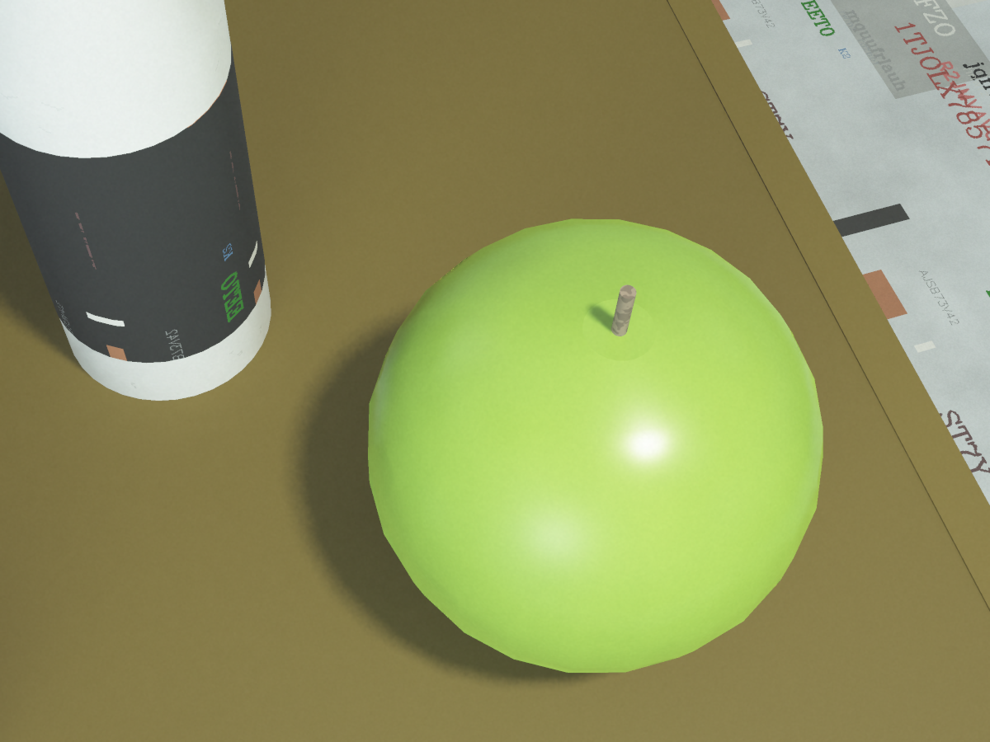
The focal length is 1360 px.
[request] Am I right that the spot at (775, 352) is closer to the camera than the spot at (308, 652), or not? Write 1 for yes and 0 for no.
[reply] 1
[request] Distance to the spot at (662, 62) exceeds distance to the spot at (494, 466) by how much, in cm? A rough figure will do. Digits only.
[reply] 14
[request] Report the depth difference of the spot at (740, 31) with respect to the spot at (465, 645). Give it in cm. A rough figure will do. Digits only.
[reply] 39
